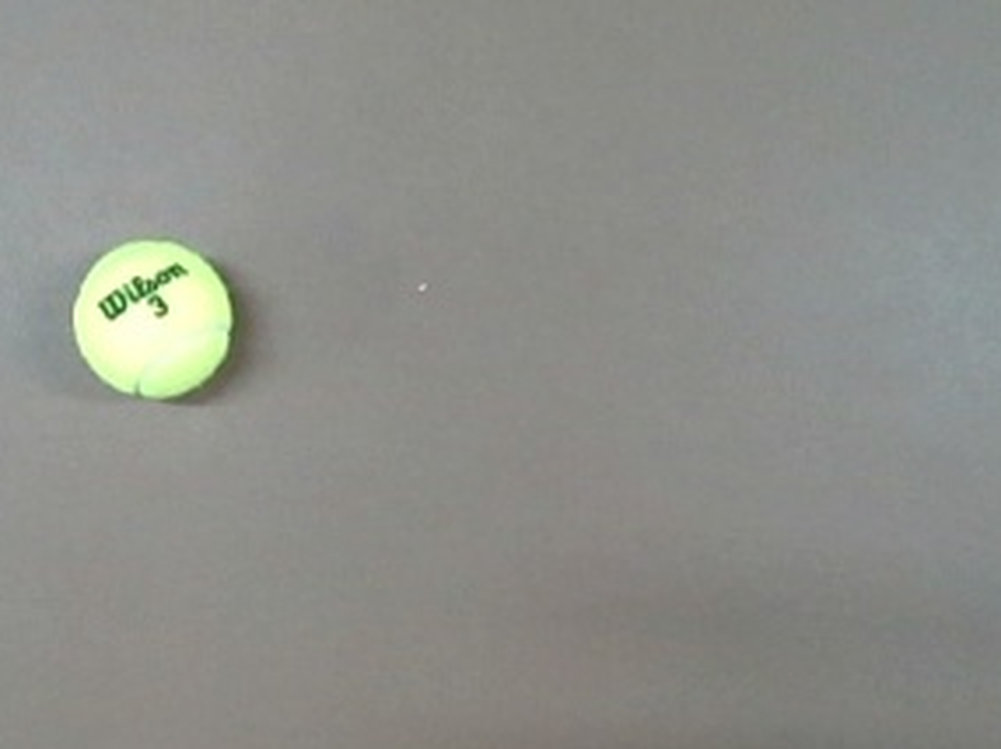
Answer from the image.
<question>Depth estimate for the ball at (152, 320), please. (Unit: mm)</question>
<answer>About 581 mm from the camera.</answer>
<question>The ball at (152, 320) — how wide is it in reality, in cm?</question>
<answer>I'd put it at 7.1 cm.</answer>
